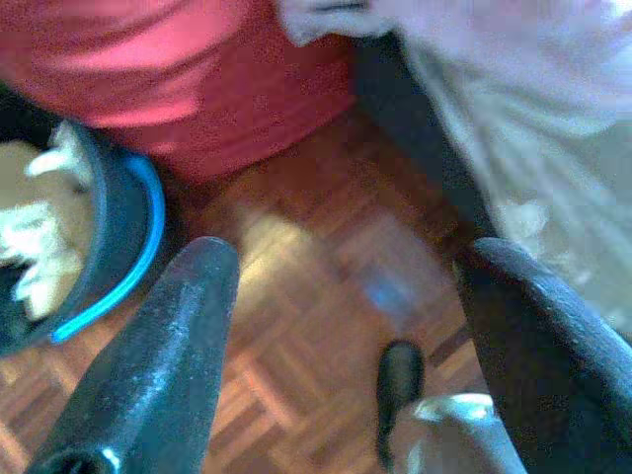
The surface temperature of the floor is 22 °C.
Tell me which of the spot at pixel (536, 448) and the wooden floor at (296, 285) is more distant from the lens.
The wooden floor at (296, 285)
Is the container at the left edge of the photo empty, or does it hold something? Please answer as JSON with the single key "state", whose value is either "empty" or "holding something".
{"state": "holding something"}
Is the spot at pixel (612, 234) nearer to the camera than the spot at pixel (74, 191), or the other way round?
The spot at pixel (612, 234)
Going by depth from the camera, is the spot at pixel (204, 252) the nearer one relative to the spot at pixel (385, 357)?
Yes
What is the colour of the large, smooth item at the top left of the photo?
The large item at the top left is red.
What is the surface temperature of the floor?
22 °C
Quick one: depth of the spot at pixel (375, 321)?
About 0.644 m
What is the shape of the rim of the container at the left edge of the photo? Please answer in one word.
Round
